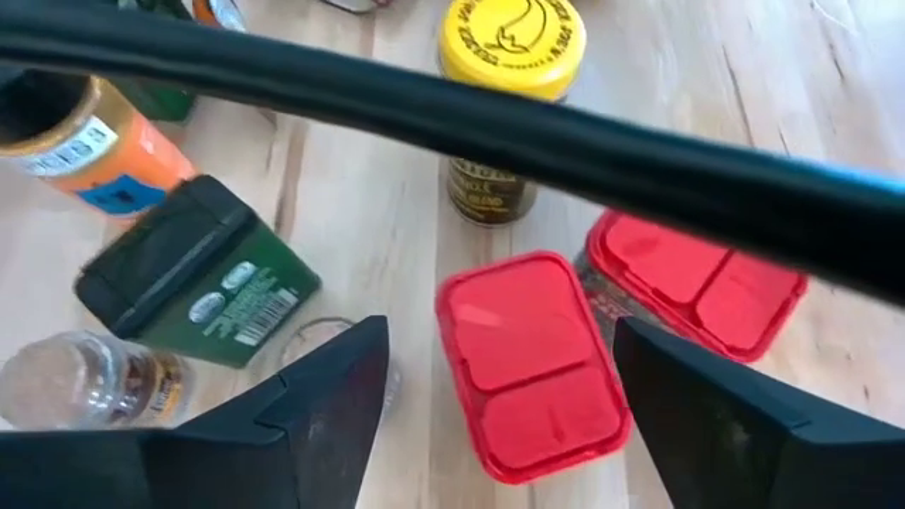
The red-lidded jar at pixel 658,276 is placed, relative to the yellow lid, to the right in this shot.
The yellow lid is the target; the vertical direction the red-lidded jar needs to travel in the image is up.
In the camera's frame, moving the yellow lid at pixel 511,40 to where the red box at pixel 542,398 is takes 0.3 inches right, 4.4 inches down and 0.5 inches back.
